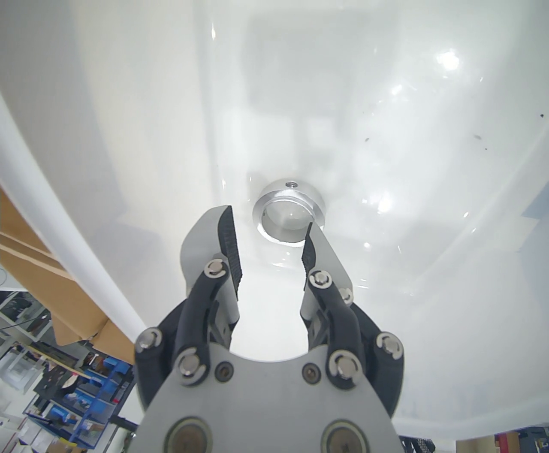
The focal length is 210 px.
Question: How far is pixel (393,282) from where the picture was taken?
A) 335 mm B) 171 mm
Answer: B

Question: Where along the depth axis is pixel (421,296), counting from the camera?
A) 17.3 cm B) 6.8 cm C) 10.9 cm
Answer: A

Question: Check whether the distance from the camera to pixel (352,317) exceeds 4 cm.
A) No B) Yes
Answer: B

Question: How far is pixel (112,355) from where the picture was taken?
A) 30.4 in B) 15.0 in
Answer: B

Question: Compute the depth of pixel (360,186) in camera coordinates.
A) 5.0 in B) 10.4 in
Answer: A

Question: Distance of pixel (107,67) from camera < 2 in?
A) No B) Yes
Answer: A

